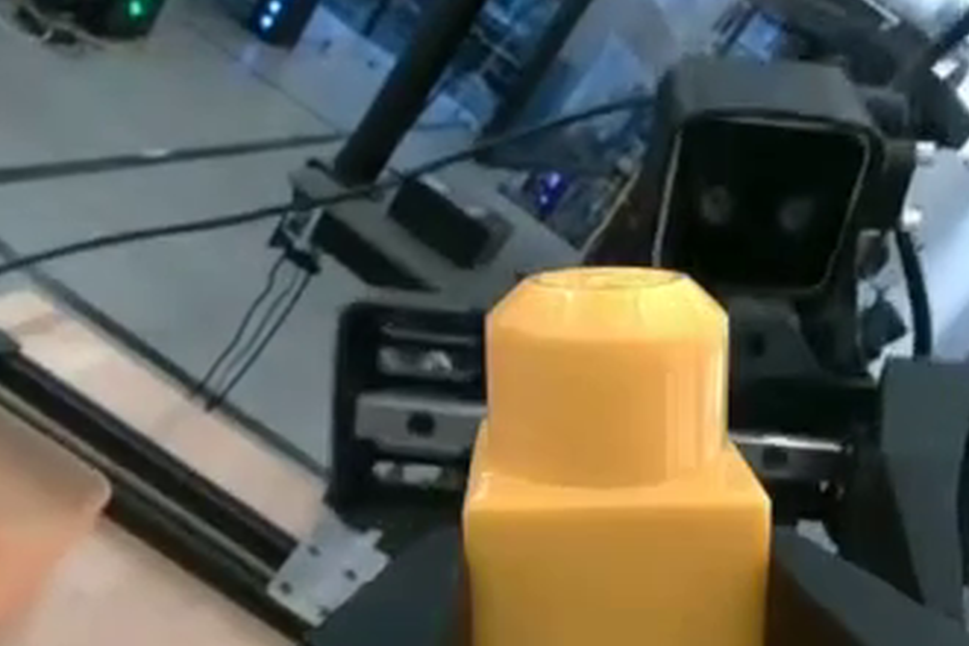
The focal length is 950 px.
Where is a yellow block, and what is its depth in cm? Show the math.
Position in the image: (618, 506)
Edge pixels: (465, 540), (767, 540)
Apparent span = 767 - 465 = 302 px
Physical span: about 3.1 cm
Distance = focal length * physical span / apparent span = 950 * 3.1 / 302 = 9.8 cm
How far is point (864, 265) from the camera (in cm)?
22.9
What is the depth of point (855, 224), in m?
0.220
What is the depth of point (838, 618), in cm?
8.0
